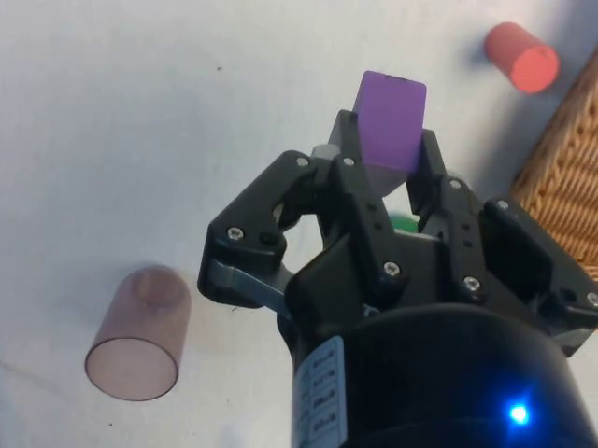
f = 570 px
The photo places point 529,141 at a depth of 43.9 centimeters.
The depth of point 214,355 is 55.9 centimeters.
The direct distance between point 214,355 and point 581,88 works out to 39.0 centimeters.
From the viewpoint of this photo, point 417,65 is 40.5 centimeters away.
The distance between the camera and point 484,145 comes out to 44.0 centimeters.
